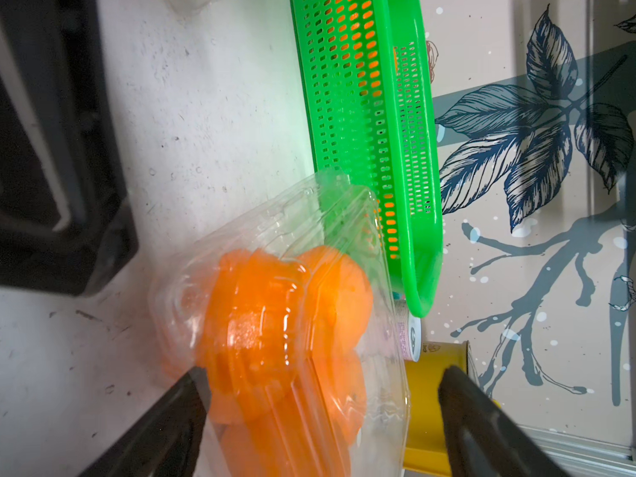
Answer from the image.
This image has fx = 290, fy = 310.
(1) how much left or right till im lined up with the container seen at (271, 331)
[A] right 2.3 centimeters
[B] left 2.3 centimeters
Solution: B
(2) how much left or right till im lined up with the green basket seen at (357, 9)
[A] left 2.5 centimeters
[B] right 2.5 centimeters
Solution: B
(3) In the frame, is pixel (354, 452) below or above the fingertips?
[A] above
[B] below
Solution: B
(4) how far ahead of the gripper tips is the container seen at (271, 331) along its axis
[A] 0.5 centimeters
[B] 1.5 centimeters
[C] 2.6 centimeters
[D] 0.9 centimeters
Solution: C
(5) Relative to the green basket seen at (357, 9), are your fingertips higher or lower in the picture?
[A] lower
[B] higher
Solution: A
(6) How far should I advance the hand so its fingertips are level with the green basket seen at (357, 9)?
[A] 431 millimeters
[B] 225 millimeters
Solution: B
